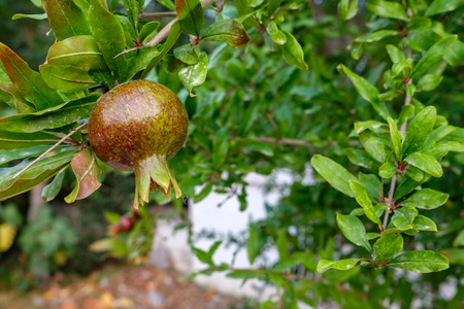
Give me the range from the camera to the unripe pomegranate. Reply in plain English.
The depth at the unripe pomegranate is 0.337 metres.

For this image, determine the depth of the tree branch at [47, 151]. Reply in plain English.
The image puts the tree branch at [47, 151] at a depth of 0.339 metres.

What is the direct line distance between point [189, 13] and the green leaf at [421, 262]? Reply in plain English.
The distance from point [189, 13] to the green leaf at [421, 262] is 0.239 metres.

